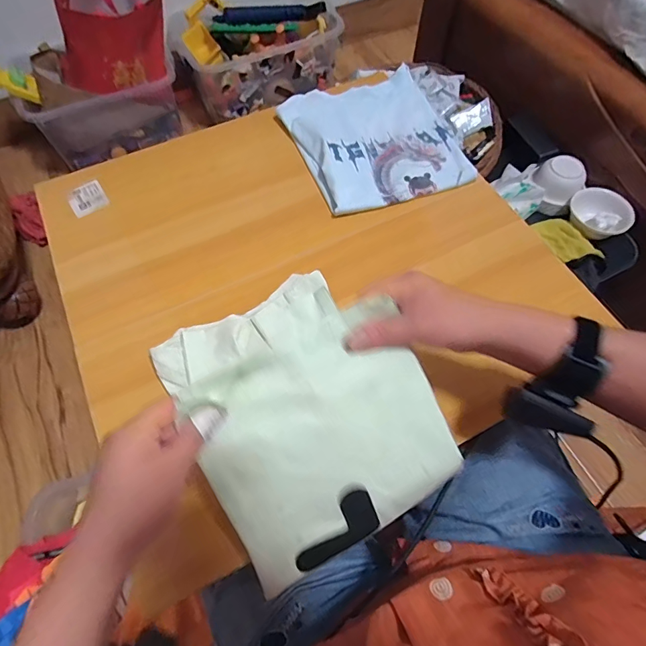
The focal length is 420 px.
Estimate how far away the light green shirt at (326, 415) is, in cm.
39.7
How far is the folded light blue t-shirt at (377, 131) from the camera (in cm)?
64.4
